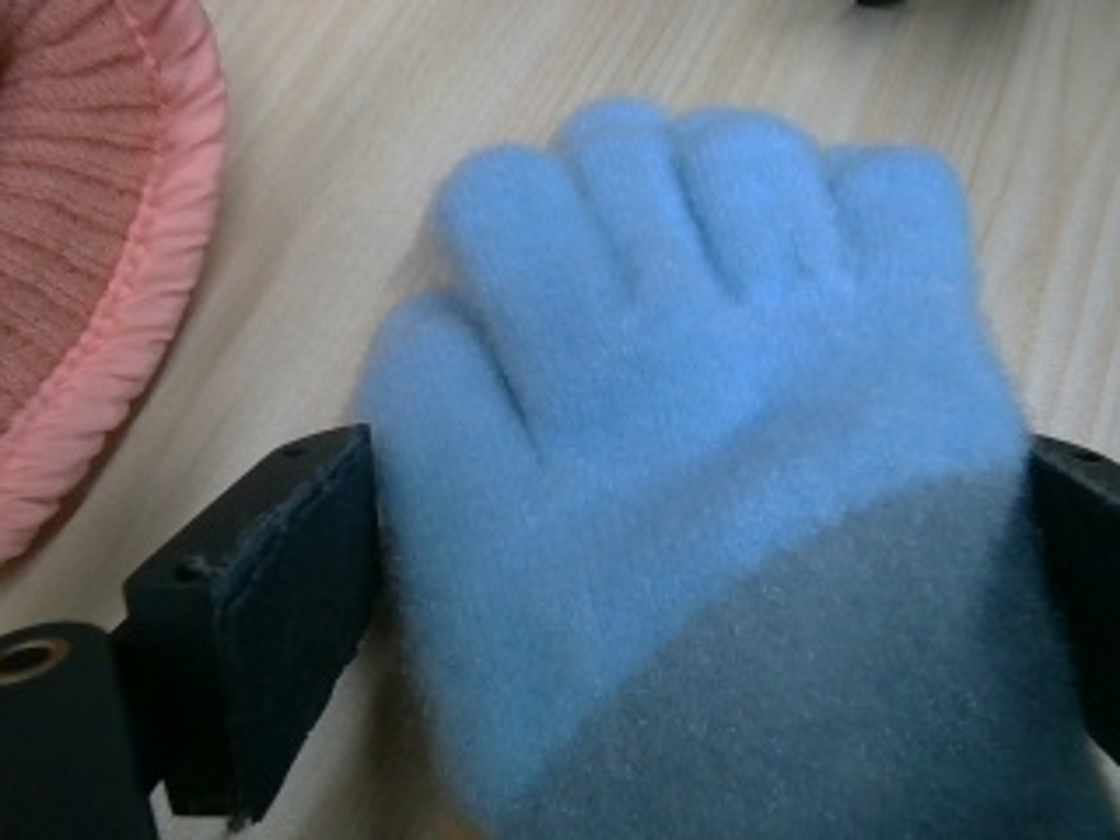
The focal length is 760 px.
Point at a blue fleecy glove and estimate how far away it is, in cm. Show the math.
Location: (687, 407)
Opposite edges: (397, 576), (1025, 431)
Apparent span = sqrt((1025 - 397)**2 + (576 - 431)**2) = 645 px
True span ~ 7.6 cm
Distance from the camera = focal length * true span / apparent span = 760 * 7.6 / 645 = 9.0 cm
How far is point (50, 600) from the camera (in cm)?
9.9
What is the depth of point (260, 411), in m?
0.110
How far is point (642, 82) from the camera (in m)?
0.137
